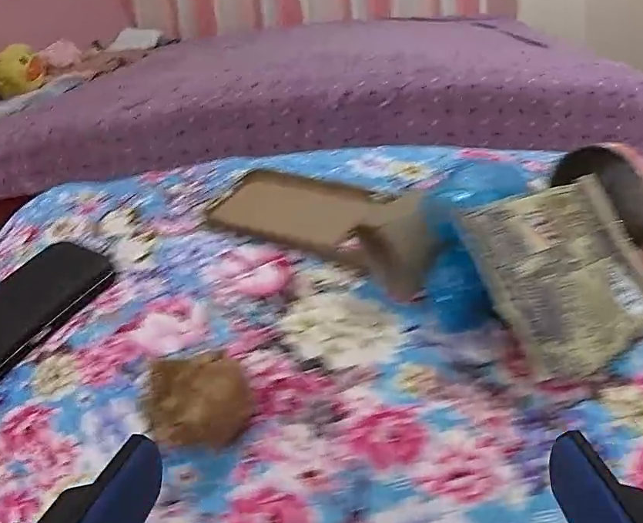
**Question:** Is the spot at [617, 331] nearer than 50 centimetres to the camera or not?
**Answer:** Yep.

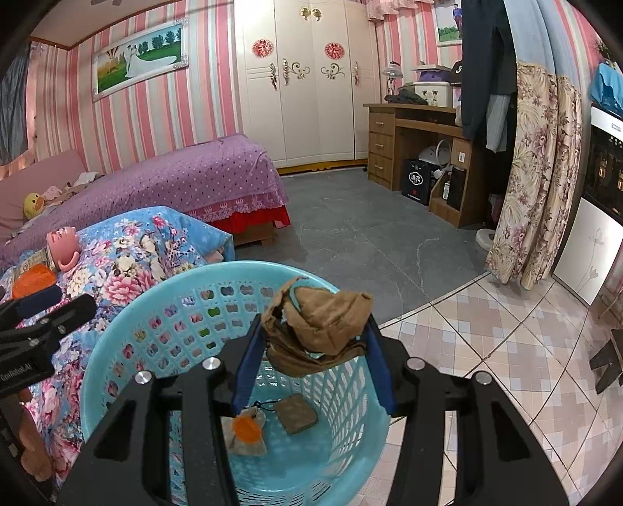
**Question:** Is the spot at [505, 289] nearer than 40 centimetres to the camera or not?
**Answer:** Nope.

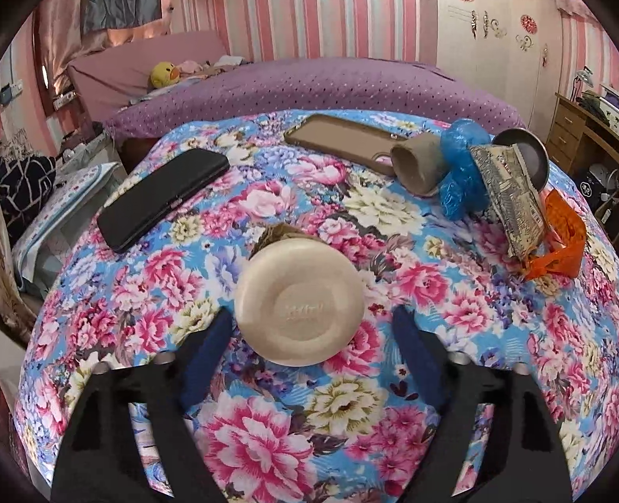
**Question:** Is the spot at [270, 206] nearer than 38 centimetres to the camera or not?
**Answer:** Yep.

